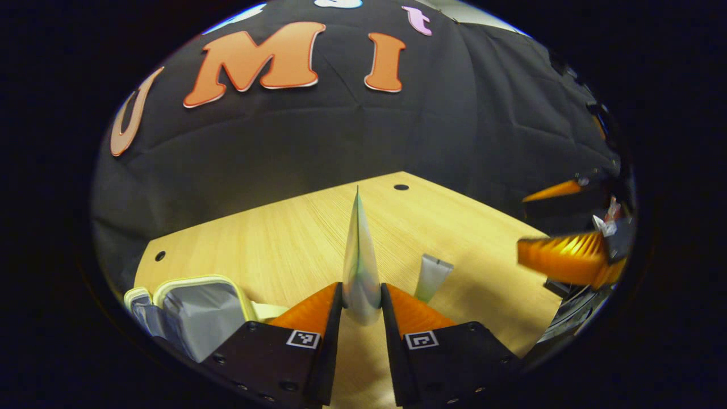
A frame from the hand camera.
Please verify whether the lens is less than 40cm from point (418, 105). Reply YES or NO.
NO.
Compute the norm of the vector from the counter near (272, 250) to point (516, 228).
63.4cm.
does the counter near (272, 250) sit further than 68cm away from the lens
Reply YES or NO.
NO.
